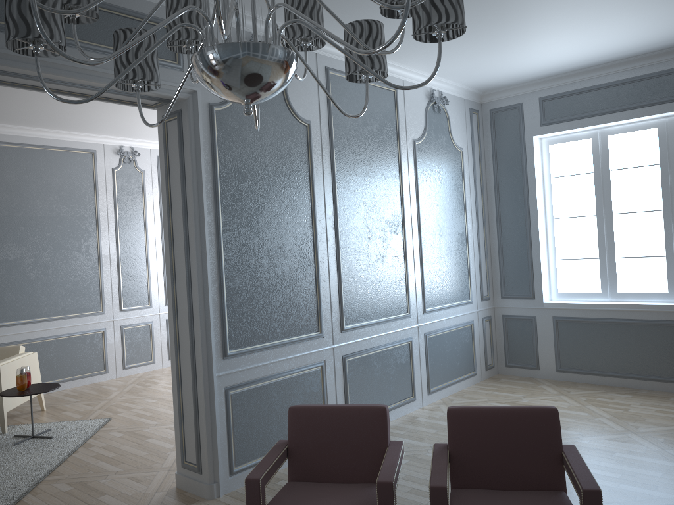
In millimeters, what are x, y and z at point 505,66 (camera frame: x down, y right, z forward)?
(-1456, 1394, 4818)

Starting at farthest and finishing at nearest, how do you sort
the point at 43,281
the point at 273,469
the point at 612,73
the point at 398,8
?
the point at 43,281, the point at 612,73, the point at 273,469, the point at 398,8

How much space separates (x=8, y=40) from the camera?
1.20m

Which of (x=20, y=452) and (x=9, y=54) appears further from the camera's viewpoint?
(x=20, y=452)

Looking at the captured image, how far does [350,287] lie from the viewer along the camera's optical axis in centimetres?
412

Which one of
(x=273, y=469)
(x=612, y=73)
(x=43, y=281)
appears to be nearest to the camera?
(x=273, y=469)

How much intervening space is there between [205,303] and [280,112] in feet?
4.28

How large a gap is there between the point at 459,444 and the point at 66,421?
148 inches

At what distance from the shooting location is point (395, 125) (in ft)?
15.2

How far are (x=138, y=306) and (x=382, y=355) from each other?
12.0 ft

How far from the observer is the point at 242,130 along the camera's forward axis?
11.3 ft

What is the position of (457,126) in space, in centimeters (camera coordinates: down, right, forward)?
(-107, 111, 537)

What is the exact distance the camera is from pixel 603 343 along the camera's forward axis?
16.6ft

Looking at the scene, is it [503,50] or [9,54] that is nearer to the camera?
[9,54]

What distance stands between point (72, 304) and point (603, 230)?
5381mm

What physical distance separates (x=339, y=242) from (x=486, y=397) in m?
1.99

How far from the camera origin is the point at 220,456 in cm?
322

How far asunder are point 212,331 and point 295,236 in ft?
2.82

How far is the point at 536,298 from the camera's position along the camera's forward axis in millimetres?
5433

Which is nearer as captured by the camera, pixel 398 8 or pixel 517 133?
pixel 398 8

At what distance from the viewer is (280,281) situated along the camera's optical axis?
3614 mm

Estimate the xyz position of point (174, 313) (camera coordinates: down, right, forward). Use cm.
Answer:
(40, -92, 332)

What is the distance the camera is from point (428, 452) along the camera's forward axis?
3.68 m
